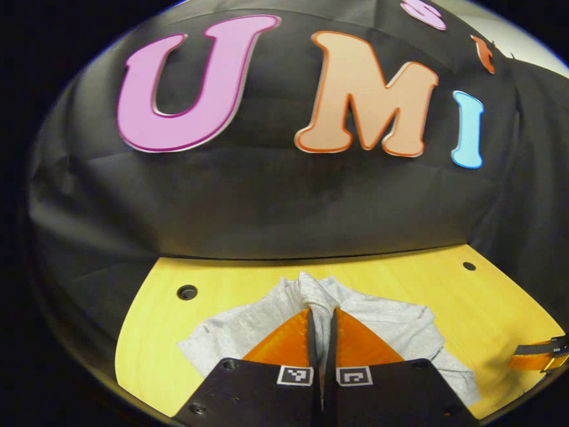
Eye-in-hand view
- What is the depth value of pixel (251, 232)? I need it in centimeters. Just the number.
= 44.1
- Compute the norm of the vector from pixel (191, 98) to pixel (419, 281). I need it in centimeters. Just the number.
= 68.3
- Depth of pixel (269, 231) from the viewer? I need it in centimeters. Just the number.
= 44.4
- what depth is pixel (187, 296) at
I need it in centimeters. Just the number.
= 39.0
